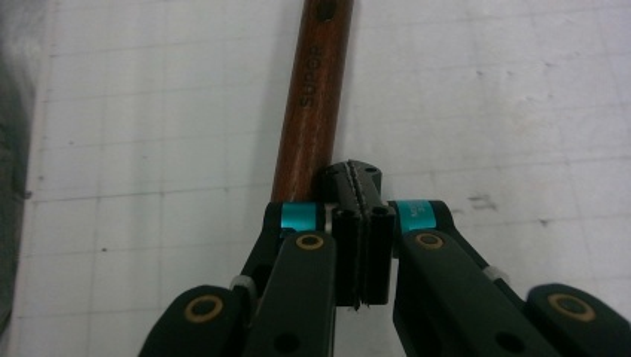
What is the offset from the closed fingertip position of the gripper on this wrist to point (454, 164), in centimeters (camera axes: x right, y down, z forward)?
(4.0, -1.1, 0.0)

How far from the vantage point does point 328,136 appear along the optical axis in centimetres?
9.1

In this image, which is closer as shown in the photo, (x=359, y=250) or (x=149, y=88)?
(x=359, y=250)

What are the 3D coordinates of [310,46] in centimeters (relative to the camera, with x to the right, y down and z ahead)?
(-0.1, -3.8, 9.3)

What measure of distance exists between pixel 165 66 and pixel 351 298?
109 mm

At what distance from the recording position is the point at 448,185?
0.111 metres

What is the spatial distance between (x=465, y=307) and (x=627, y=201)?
100 millimetres

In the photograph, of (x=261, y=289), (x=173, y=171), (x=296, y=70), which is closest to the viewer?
(x=261, y=289)

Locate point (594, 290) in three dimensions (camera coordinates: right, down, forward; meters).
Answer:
(0.089, 0.036, 0.102)

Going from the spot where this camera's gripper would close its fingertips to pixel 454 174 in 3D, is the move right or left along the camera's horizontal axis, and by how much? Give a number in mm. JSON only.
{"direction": "right", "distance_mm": 39}

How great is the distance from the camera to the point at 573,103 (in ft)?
0.377

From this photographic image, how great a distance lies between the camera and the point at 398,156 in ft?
0.373

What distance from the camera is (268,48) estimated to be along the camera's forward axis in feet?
0.408

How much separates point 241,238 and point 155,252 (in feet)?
0.099

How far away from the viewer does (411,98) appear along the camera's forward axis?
0.118 meters

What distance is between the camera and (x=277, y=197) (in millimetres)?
90

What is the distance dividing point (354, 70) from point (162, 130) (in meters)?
0.075

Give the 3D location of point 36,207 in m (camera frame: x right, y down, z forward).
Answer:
(-0.100, 0.011, 0.116)

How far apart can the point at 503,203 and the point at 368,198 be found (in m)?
0.061

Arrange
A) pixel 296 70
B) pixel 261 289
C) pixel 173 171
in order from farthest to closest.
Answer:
1. pixel 173 171
2. pixel 296 70
3. pixel 261 289

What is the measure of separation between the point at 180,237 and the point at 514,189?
0.115m

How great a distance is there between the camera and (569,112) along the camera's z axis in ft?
0.375

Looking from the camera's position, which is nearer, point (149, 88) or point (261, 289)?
point (261, 289)

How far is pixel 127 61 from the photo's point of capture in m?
0.126

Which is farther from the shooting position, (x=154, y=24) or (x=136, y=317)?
(x=154, y=24)

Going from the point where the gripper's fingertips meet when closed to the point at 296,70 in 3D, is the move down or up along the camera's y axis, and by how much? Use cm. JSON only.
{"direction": "up", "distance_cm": 3.8}

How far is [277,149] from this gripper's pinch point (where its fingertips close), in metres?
0.028
